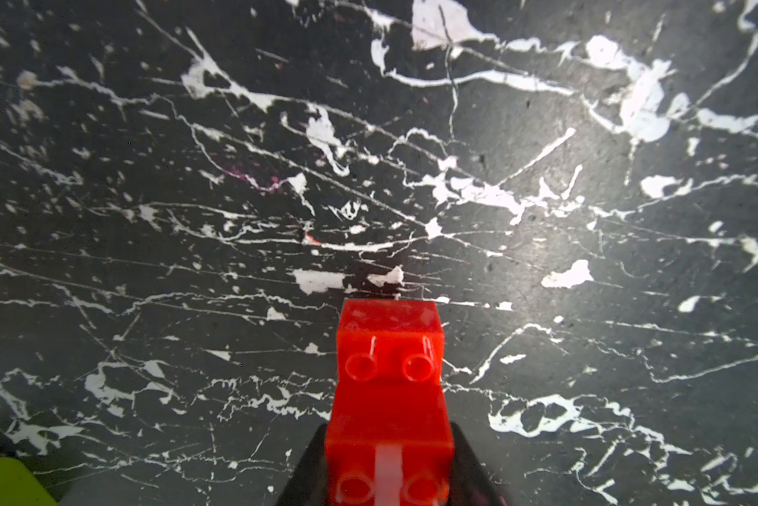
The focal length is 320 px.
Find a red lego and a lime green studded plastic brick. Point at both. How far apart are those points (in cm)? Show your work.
Red lego: at (388, 444), depth ≈ 7.2 cm
Lime green studded plastic brick: at (18, 505), depth ≈ 15.7 cm
Gap across the image ≈ 20.0 cm
Depth gap = 15.7 - 7.2 = 8.5 cm
Total distance = sqrt(gap across the image^2 + depth gap^2) = sqrt(20.0^2 + 8.5^2) = 21.7 cm
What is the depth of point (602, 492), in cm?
17.0
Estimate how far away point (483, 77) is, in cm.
9.9
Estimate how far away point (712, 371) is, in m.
0.141
